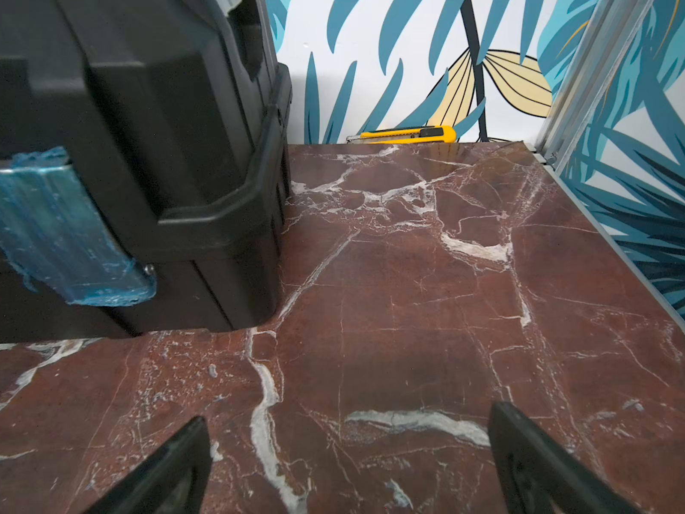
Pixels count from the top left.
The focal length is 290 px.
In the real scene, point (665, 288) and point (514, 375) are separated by twenty-four centimetres, point to point.
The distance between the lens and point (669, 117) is twenty-eight centimetres.
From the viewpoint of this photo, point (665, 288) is twenty-nine centimetres away.
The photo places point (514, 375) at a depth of nineteen centimetres.
